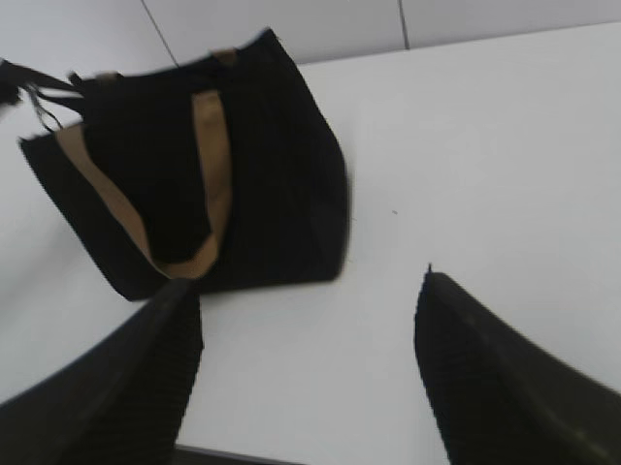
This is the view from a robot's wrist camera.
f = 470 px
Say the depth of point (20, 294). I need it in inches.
roughly 23.4 inches
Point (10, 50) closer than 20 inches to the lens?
nope
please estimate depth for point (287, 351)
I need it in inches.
roughly 16.4 inches
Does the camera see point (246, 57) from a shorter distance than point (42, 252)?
yep
